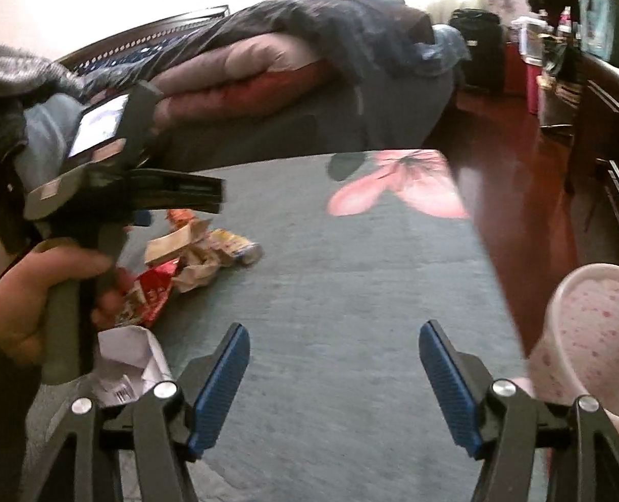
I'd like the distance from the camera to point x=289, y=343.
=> 202 millimeters.
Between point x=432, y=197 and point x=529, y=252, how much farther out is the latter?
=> 586 millimeters.
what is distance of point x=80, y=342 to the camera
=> 153 millimeters.
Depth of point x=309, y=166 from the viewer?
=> 386 millimeters.
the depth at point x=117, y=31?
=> 1603 millimeters.
